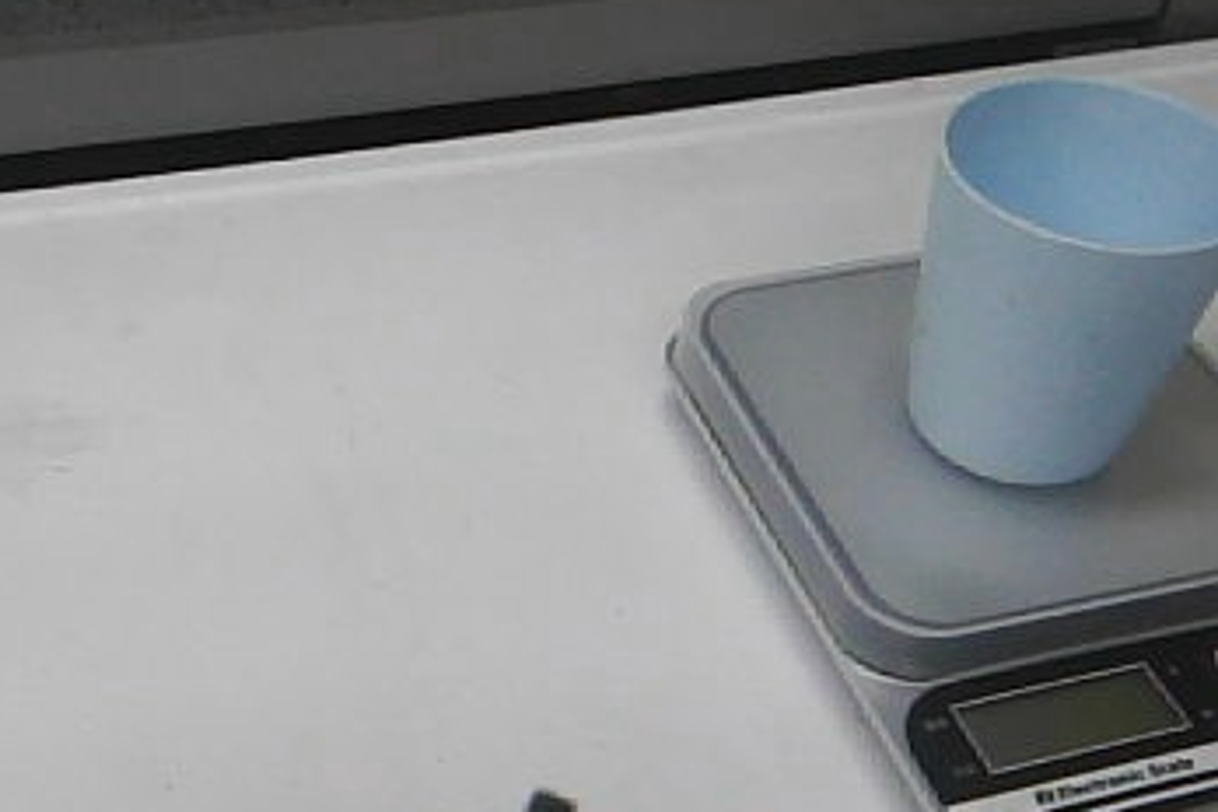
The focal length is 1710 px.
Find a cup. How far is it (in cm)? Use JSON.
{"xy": [1097, 204], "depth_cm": 44.1}
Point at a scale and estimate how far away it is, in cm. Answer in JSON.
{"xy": [1149, 649], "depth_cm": 43.0}
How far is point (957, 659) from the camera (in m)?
0.419
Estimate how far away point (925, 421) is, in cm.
45.1
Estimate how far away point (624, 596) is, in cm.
46.6
